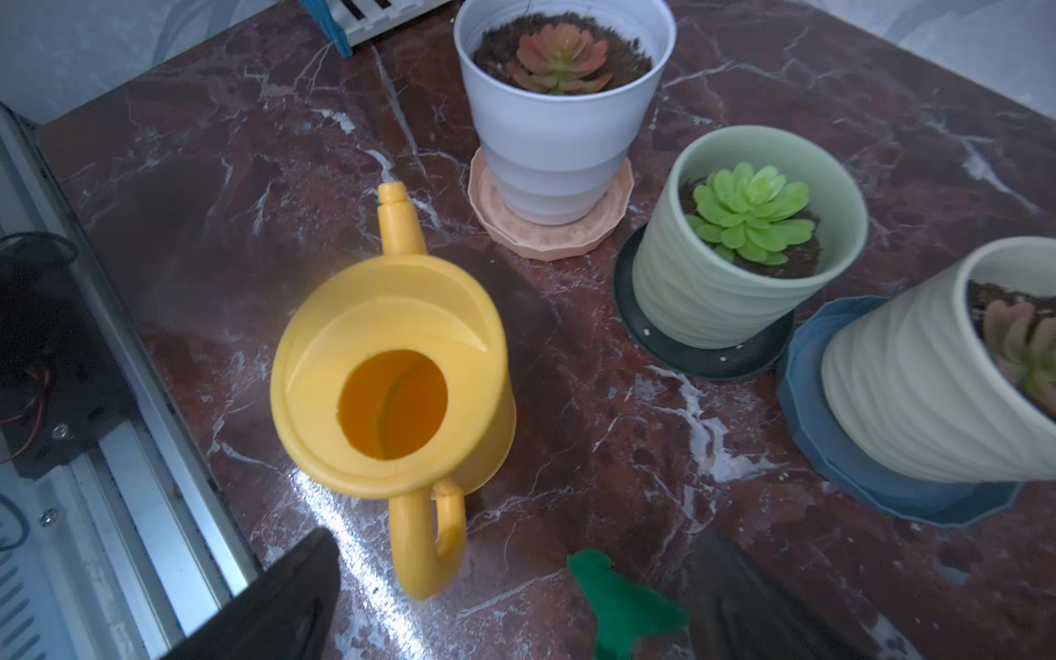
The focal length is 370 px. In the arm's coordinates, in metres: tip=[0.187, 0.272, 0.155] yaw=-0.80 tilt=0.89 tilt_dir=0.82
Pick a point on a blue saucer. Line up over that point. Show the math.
Blue saucer: pixel (944, 505)
Going straight down, the gripper lands at: (530, 525)
Offset right in the picture ≈ 0.249 m
Offset up in the picture ≈ 0.014 m
Picture right, in the arm's axes = (cos(yaw), sin(yaw)) = (cos(-0.80), sin(-0.80)) = (0.697, -0.717)
Picture up, in the arm's axes = (-sin(yaw), cos(yaw)) = (0.717, 0.697)
Move = offset right × picture right + offset up × picture up = 0.249 × (0.697, -0.717) + 0.014 × (0.717, 0.697) = (0.184, -0.169) m
New position = tip + move = (0.187, 0.272) + (0.184, -0.169) = (0.371, 0.103) m
Distance to move = √(0.184² + (-0.169)²) = 0.250 m
Lined up to begin with (within 0.02 m)? 0.250 ≥ 0.02, so no
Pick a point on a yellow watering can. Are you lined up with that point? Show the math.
Yellow watering can: pixel (412, 328)
Going straight down, the gripper lands at: (530, 525)
Offset right in the picture ≈ -0.046 m
Offset up in the picture ≈ 0.071 m
Picture right, in the arm's axes = (cos(yaw), sin(yaw)) = (cos(-0.80), sin(-0.80)) = (0.697, -0.717)
Picture up, in the arm's axes = (-sin(yaw), cos(yaw)) = (0.717, 0.697)
Move = offset right × picture right + offset up × picture up = -0.046 × (0.697, -0.717) + 0.071 × (0.717, 0.697) = (0.019, 0.082) m
New position = tip + move = (0.187, 0.272) + (0.019, 0.082) = (0.206, 0.354) m
Distance to move = √(0.019² + 0.082²) = 0.084 m
Lined up (within 0.02 m)? 0.084 ≥ 0.02, so no
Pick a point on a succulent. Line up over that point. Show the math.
Succulent: pixel (746, 200)
Going straight down, the gripper lands at: (530, 525)
Offset right in the picture ≈ 0.122 m
Offset up in the picture ≈ 0.156 m
Picture right, in the arm's axes = (cos(yaw), sin(yaw)) = (cos(-0.80), sin(-0.80)) = (0.697, -0.717)
Picture up, in the arm's axes = (-sin(yaw), cos(yaw)) = (0.717, 0.697)
Move = offset right × picture right + offset up × picture up = 0.122 × (0.697, -0.717) + 0.156 × (0.717, 0.697) = (0.197, 0.021) m
New position = tip + move = (0.187, 0.272) + (0.197, 0.021) = (0.384, 0.293) m
Distance to move = √(0.197² + 0.021²) = 0.198 m
Lined up to begin with (within 0.02 m)? 0.198 ≥ 0.02, so no
